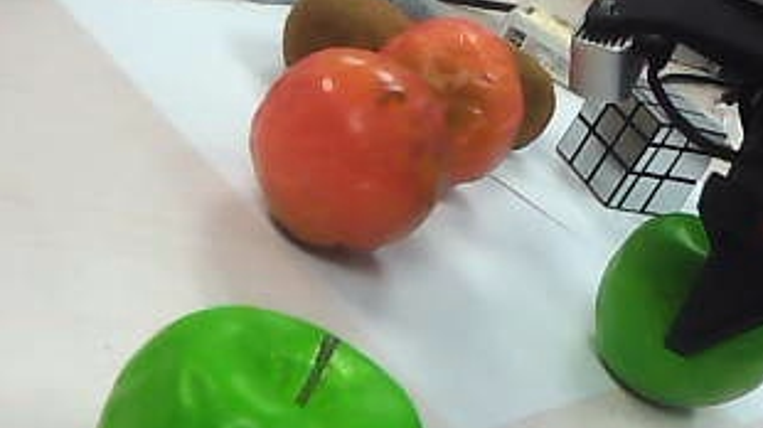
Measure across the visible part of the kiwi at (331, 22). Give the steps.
Real size: about 5.8 cm
Edges: (284, 31), (400, 11)
Apparent size = sqrt((400 - 284)^2 + (31 - 11)^2) = 118 px
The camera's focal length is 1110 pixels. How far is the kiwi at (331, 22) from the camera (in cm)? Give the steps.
Depth = focal length * real size / apparent size = 1110 * 5.8 / 118 = 54.6 cm
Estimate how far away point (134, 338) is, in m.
0.349
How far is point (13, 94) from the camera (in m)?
0.427
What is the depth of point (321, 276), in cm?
42.8
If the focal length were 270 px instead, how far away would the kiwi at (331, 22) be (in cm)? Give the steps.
Depth = focal length * real size / apparent size = 270 * 5.8 / 118 = 13.3 cm
